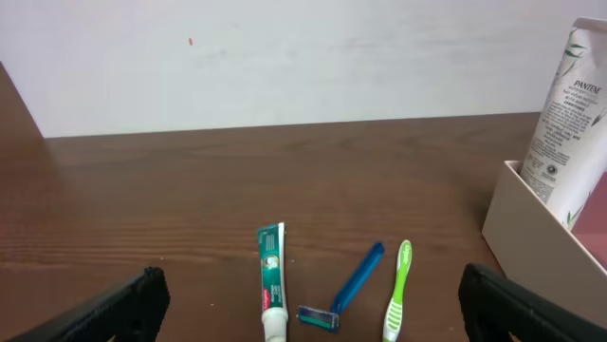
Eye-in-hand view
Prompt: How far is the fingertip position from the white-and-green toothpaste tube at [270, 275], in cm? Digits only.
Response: 19.8

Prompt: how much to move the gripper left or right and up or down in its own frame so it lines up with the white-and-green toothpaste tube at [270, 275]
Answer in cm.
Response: 3.2 left and 13.7 down

